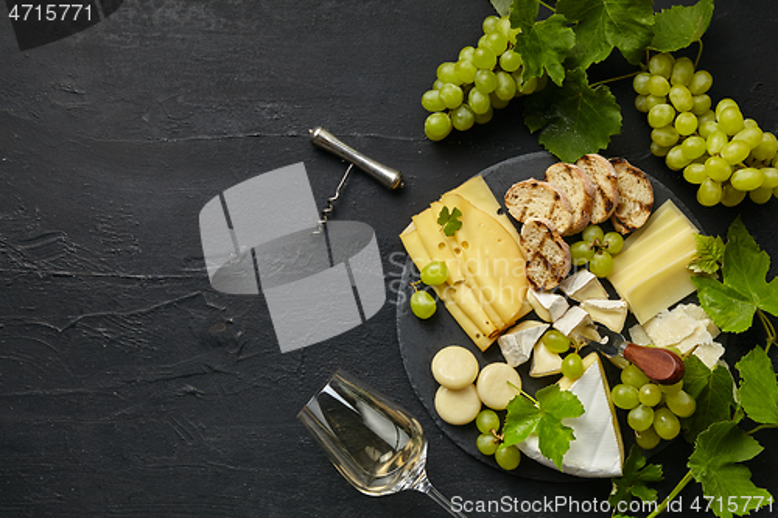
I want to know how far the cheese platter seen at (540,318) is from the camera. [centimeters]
It's roughly 75.6 cm from the lens.
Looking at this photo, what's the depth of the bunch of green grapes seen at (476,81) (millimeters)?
Depth: 734 mm.
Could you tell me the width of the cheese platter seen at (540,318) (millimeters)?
Maybe 331 mm.
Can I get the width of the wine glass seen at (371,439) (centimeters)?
7.8 cm wide.
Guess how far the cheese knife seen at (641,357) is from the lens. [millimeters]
The depth is 693 mm.
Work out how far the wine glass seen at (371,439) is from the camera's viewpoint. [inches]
25.8 in or so.
